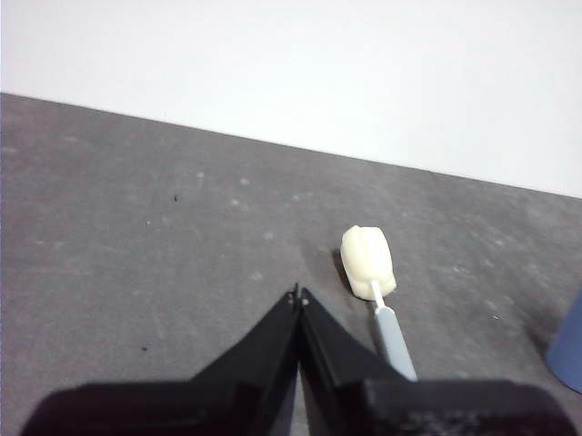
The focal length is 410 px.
The brush handle near (391, 338) within 50 centimetres of the fingers' ends? True or false?
Answer: true
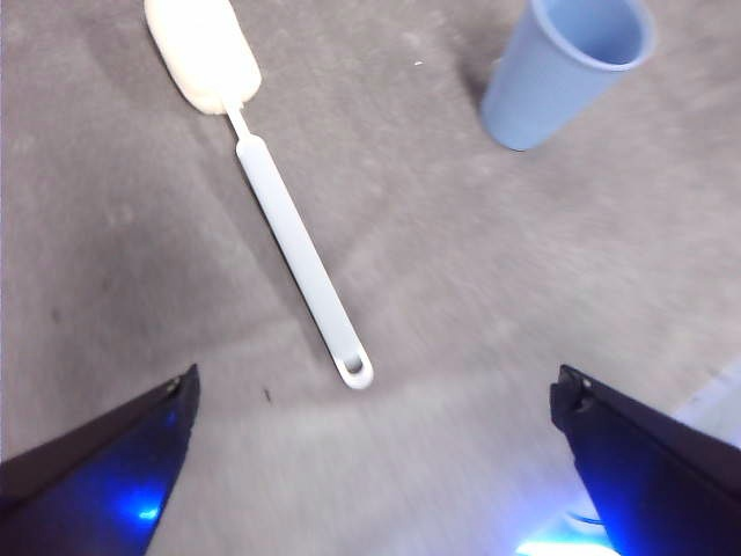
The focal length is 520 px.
The brush handle near (299, 251) within 9 centimetres of the fingers' ends? True or false?
Answer: false
